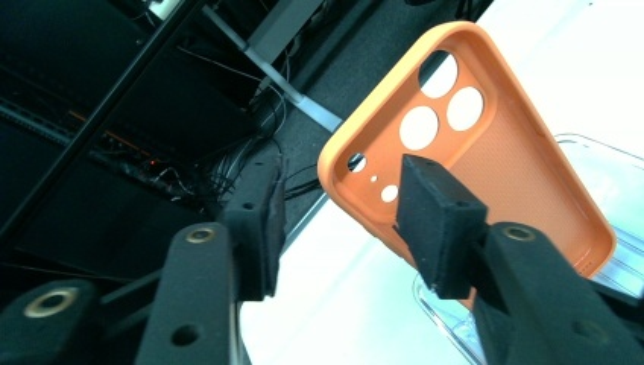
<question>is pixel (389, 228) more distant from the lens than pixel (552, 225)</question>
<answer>no</answer>
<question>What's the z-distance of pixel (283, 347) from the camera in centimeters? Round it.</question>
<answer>about 29 cm</answer>
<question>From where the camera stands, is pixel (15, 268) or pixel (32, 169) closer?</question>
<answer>pixel (15, 268)</answer>
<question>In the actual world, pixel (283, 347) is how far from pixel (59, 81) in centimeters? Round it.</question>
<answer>about 152 cm</answer>
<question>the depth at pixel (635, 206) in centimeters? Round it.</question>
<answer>about 17 cm</answer>
